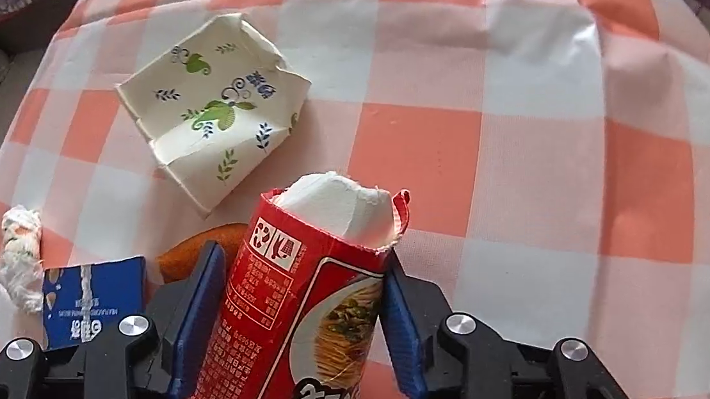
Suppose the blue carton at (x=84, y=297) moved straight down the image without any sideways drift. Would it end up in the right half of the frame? No.
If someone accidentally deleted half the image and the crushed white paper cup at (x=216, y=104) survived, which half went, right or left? Right.
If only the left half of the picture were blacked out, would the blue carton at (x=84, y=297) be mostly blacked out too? Yes.
